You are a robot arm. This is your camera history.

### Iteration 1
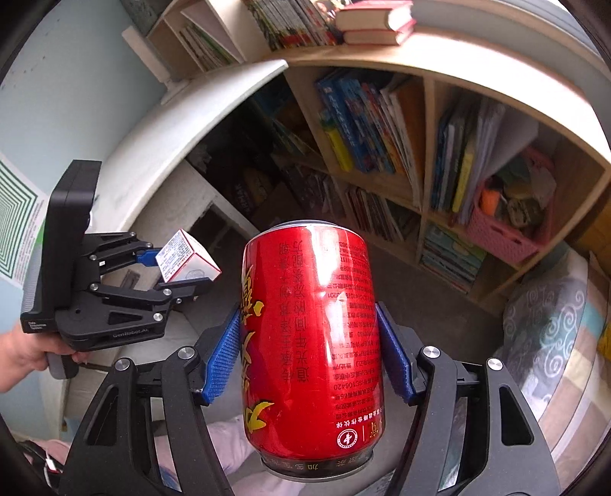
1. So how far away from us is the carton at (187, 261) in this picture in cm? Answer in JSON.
{"result_cm": 17.1}
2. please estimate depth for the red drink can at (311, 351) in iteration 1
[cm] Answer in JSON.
{"result_cm": 7.3}

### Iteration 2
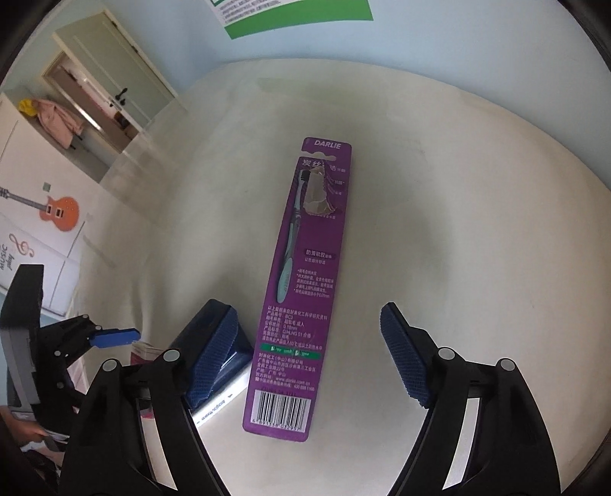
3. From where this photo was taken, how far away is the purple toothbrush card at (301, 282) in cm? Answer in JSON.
{"result_cm": 14.4}
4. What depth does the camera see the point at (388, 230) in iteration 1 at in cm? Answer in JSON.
{"result_cm": 84.3}
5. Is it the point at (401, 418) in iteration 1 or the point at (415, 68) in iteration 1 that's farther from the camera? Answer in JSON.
{"result": "point at (401, 418) in iteration 1"}
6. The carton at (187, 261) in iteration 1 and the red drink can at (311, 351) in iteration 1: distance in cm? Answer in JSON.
{"result_cm": 14.1}
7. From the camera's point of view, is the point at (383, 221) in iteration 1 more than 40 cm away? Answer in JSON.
{"result": true}
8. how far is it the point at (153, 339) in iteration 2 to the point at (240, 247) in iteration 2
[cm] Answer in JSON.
{"result_cm": 13.6}
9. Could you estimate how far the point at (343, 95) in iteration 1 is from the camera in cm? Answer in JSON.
{"result_cm": 42.9}
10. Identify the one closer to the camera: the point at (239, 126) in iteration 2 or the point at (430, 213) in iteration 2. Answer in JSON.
{"result": "point at (430, 213) in iteration 2"}
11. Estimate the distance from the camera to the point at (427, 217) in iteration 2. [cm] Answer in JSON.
{"result_cm": 14.7}
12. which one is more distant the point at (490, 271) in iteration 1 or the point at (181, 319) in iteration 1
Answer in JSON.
{"result": "point at (181, 319) in iteration 1"}
